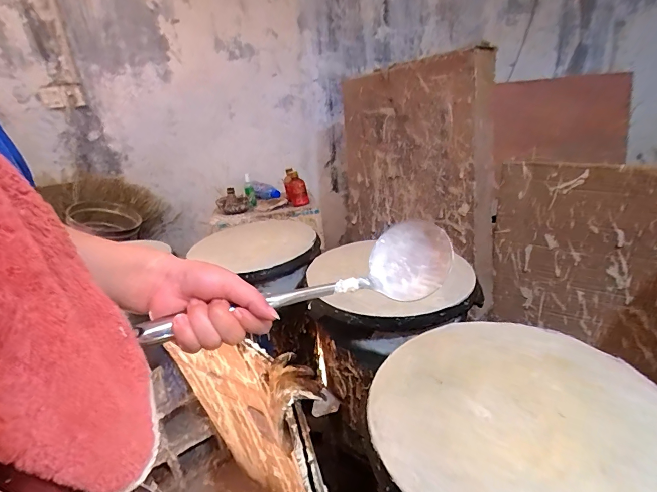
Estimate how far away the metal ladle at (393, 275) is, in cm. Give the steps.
Edge pixels: (141, 343), (440, 228)
True size ~ 32.5 cm
Size in the image = sqrt((440 - 141)**2 + (343 - 228)**2) = 320 px
Focal length ~ 370 px
Distance from the camera = focal length * true size / size in the image = 370 * 32.5 / 320 = 37.6 cm
